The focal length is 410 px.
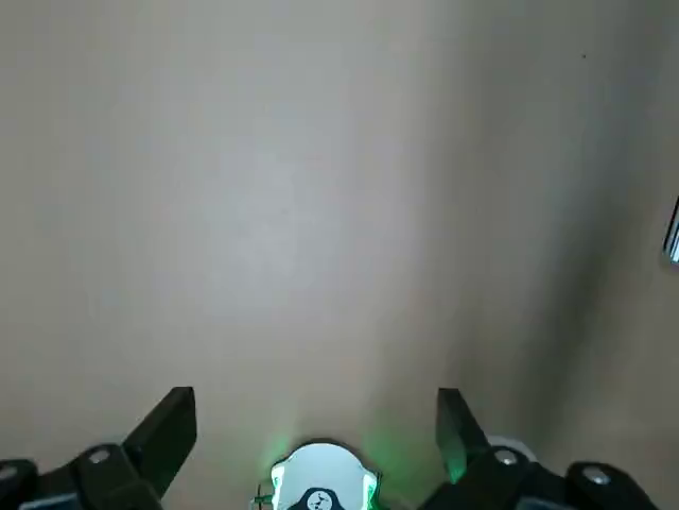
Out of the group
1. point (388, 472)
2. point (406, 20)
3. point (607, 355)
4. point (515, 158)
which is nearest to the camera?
point (406, 20)

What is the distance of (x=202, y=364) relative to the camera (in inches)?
27.03

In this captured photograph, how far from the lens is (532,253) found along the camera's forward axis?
1.964 ft

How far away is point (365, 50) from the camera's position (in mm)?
528

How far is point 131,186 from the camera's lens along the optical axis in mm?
600

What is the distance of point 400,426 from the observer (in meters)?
0.703

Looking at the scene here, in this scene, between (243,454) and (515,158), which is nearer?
(515,158)

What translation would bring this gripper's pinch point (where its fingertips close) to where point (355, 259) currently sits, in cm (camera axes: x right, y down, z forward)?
(3.0, -5.2, 46.0)

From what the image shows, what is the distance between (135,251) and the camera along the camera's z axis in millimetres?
631

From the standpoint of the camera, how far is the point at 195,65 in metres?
0.545

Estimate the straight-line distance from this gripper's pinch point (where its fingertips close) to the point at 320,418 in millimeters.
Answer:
594

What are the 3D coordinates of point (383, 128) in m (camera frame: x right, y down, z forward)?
(0.057, -0.180, 0.557)

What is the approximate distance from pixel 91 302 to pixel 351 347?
427 mm

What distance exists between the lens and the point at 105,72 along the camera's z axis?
55.4cm

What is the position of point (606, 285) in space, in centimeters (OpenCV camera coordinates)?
(39.4, 3.6, 60.7)

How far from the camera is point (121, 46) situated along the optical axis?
54.2cm

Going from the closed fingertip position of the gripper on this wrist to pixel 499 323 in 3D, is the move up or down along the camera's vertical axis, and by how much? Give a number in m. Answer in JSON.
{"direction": "down", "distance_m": 0.046}

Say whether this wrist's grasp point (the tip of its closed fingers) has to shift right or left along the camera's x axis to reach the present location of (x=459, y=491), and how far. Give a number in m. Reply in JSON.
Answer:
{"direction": "right", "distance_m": 0.031}

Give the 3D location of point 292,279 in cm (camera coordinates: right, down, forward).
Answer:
(-7.5, 2.9, 63.1)

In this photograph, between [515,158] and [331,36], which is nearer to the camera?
[331,36]

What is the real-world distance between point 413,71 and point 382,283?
0.296m

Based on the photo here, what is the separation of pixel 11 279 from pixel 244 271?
38.5cm

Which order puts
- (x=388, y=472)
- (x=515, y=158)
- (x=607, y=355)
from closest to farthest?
1. (x=515, y=158)
2. (x=607, y=355)
3. (x=388, y=472)

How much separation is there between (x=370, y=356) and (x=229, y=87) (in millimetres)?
449

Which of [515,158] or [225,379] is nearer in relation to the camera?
[515,158]

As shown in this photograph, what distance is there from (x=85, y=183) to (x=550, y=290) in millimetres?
709

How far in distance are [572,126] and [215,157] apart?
19.19 inches
